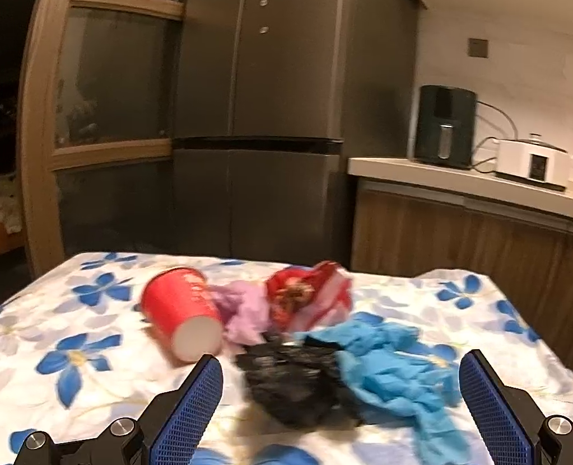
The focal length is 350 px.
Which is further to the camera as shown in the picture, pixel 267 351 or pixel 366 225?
pixel 366 225

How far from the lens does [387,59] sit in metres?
1.045

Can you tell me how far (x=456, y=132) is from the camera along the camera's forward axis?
3.420 ft

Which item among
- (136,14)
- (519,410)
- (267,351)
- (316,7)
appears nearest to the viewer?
(519,410)

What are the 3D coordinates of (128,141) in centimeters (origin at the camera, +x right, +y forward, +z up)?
(-60.7, 116.8, 35.0)

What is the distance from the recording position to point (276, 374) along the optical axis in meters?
0.212

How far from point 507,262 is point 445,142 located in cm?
47.9

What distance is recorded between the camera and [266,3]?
88.7cm

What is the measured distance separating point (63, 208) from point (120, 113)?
0.419 metres

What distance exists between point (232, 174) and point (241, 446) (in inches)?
37.84

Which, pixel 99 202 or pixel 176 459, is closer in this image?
pixel 176 459

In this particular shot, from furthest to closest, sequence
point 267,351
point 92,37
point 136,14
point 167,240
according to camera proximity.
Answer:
point 167,240
point 136,14
point 92,37
point 267,351

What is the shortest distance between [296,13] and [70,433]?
3.364 ft

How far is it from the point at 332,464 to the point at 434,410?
0.081m

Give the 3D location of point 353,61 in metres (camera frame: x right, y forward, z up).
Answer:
(0.169, 0.866, 0.488)

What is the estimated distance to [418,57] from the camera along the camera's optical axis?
1281mm

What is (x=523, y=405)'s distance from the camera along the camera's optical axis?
63 mm

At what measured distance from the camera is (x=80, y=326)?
1.049 ft

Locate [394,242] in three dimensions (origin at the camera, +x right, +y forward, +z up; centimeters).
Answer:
(30.8, 94.8, -2.5)

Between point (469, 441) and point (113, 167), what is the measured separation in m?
1.323

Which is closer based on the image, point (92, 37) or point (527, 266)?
point (527, 266)

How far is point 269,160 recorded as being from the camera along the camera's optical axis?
0.989m

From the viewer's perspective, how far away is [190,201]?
1.250 m
